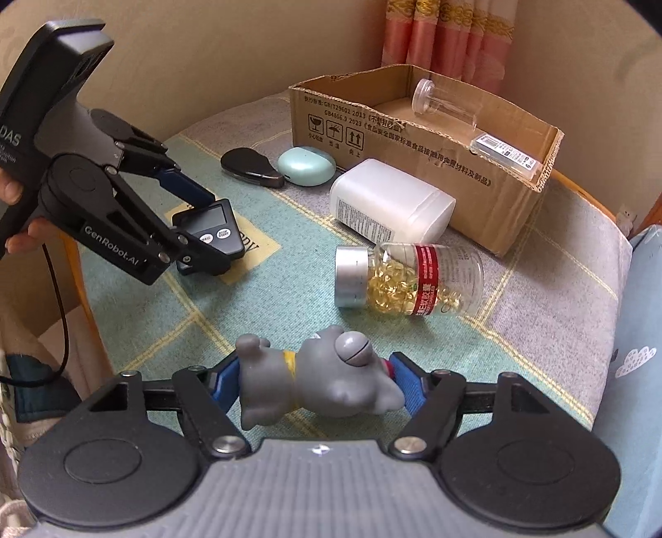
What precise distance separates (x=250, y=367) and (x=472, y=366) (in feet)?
0.476

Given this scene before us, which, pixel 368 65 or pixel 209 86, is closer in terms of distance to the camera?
pixel 209 86

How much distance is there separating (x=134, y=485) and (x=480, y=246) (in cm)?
27.5

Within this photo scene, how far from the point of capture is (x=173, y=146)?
34.8cm

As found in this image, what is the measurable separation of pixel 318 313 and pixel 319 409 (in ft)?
0.313

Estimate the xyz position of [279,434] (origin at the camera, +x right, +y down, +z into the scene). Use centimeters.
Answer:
(-2.3, 8.4, 15.7)

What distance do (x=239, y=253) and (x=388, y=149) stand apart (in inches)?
5.97

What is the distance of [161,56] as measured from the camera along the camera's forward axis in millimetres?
290

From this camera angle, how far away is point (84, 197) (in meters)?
0.110

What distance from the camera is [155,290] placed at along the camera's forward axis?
8.45 inches

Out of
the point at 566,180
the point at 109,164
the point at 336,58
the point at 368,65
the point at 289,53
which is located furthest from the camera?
the point at 368,65

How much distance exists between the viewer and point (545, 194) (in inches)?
11.84

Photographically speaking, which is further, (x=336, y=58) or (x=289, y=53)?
(x=336, y=58)

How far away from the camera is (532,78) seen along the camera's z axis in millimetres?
740

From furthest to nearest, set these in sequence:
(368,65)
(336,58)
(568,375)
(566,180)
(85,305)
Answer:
(368,65)
(336,58)
(566,180)
(85,305)
(568,375)

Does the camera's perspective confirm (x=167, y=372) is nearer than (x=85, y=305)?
Yes

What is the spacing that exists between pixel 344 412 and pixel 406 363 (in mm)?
31

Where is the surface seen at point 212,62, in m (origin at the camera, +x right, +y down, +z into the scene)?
(-0.161, -0.332, 0.352)

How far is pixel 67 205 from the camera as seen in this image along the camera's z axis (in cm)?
10.1

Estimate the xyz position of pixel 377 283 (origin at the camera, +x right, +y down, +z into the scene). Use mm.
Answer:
(34, 0, 179)

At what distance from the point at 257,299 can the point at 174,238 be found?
0.245ft

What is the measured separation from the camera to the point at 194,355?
185 mm

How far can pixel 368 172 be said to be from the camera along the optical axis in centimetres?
23.4
